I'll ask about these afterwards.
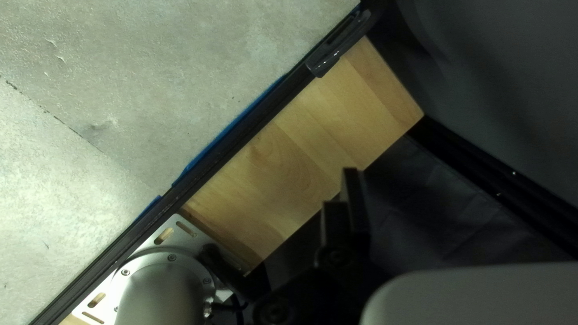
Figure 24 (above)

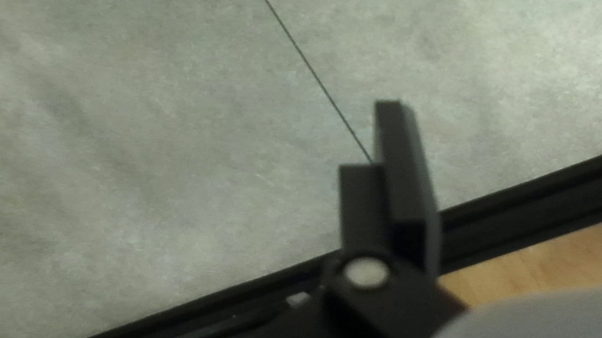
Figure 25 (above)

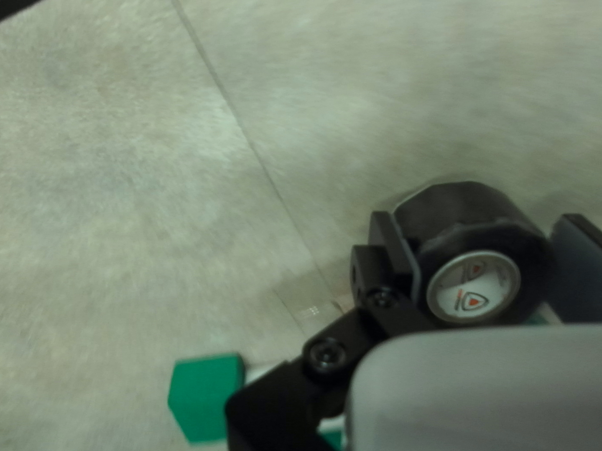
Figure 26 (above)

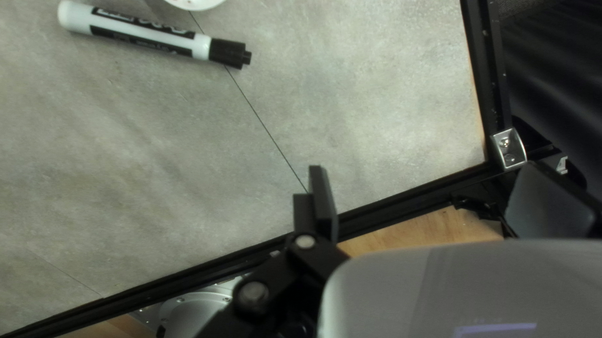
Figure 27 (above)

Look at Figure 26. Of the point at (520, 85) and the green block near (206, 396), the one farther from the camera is the green block near (206, 396).
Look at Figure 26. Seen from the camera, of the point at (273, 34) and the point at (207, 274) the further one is the point at (207, 274).
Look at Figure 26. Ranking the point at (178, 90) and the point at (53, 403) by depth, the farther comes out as the point at (53, 403).
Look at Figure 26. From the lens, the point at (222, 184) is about 185 mm away.
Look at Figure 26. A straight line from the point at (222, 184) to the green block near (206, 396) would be 112 mm long.
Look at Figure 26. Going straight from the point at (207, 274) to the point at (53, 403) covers 141 mm.
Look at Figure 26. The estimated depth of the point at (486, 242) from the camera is 147 mm.
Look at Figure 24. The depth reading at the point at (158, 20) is 410 mm.
